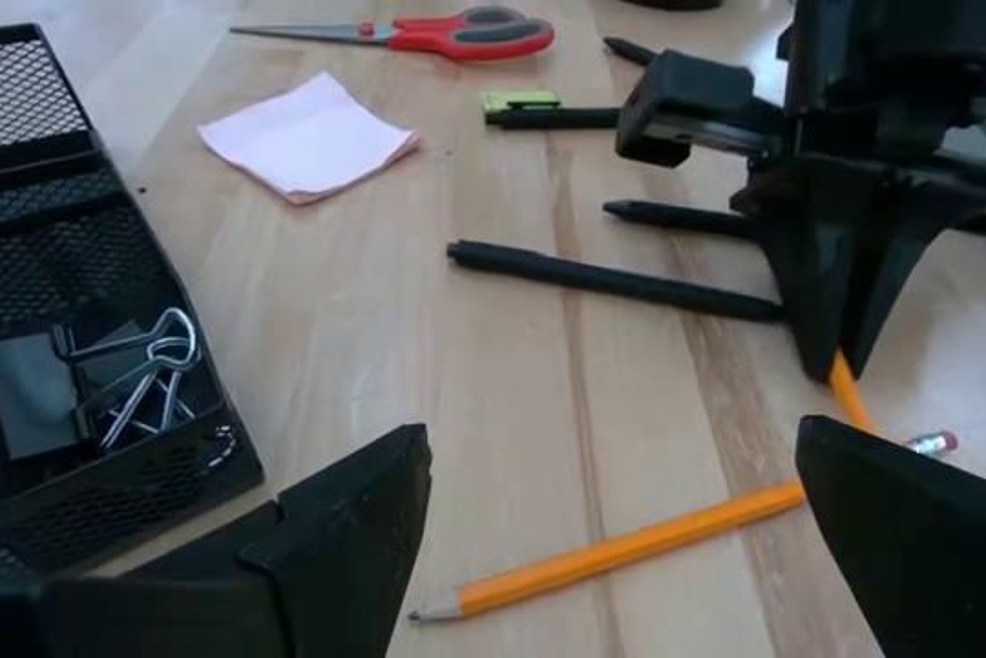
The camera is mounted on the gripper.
* **range to the black pen at (605, 276) from gripper tips (centimetres):** 13.7
